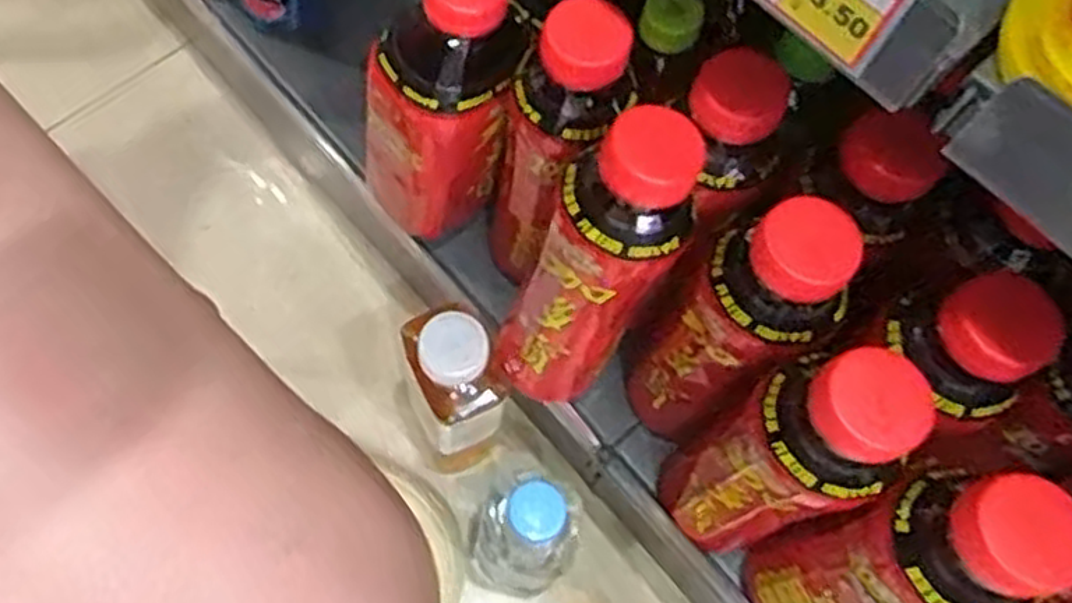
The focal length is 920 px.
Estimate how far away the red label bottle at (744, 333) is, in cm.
46.0
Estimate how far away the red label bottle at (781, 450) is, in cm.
43.3
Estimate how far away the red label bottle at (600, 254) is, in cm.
46.1
